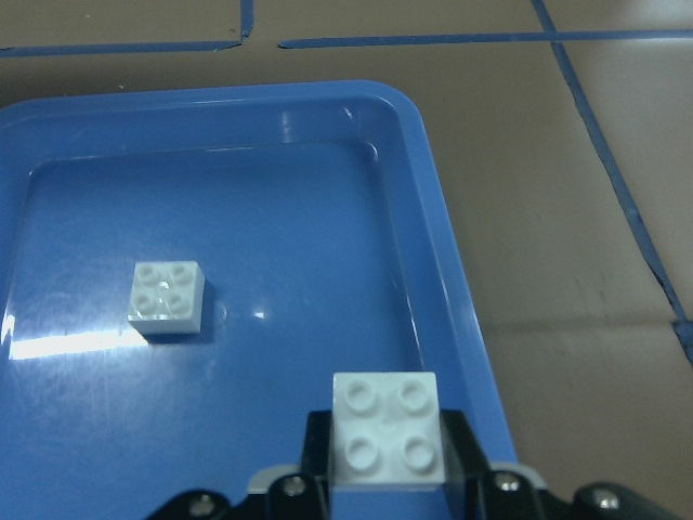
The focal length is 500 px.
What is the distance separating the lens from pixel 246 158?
1.062 feet

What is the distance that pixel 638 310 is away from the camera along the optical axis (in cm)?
28.7

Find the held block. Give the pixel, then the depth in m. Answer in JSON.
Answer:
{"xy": [387, 439], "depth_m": 0.145}

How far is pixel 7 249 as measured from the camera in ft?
0.924

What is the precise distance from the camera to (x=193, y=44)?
0.376 m

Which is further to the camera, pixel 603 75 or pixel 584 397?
pixel 603 75

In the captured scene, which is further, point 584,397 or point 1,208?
point 1,208

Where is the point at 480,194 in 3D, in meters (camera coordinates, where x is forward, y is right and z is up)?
(0.322, 0.084, 0.042)

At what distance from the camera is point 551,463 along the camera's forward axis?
0.804ft

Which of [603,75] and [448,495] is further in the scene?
[603,75]

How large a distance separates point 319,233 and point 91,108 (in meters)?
0.154

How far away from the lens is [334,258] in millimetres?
292

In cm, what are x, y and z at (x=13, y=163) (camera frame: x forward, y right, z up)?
(29.9, -20.0, 5.8)

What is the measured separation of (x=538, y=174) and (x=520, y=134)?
0.035 metres

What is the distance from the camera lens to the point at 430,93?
36.3 centimetres

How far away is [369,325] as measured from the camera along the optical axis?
0.896ft

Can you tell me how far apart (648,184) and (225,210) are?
27.4 centimetres
